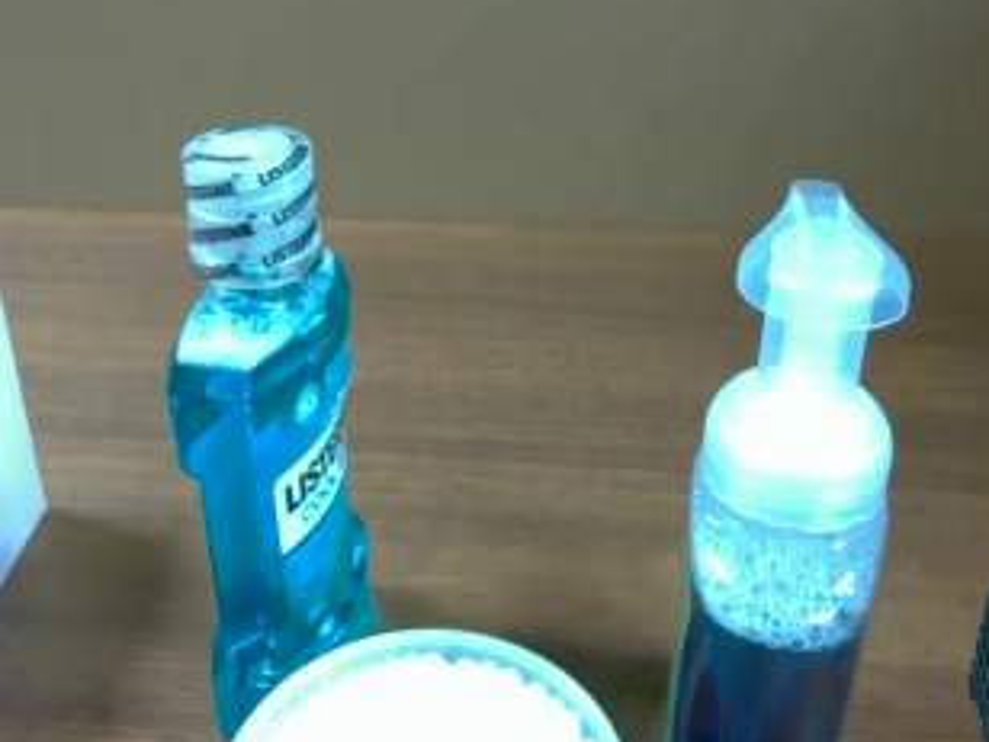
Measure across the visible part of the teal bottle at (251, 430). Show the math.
Physical size ≈ 4.3 cm
Edges: (175, 437), (344, 423)
Size in pixels = sqrt((344 - 175)^2 + (437 - 423)^2) = 170 px
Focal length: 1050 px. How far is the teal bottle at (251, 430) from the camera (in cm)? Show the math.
Depth = focal length * physical size / size in pixels = 1050 * 4.3 / 170 = 26.6 cm
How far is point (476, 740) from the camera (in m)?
0.214
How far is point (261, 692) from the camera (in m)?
0.287
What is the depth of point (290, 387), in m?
0.251
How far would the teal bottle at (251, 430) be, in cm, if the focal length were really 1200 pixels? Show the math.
Depth = focal length * physical size / size in pixels = 1200 * 4.3 / 170 = 30.4 cm
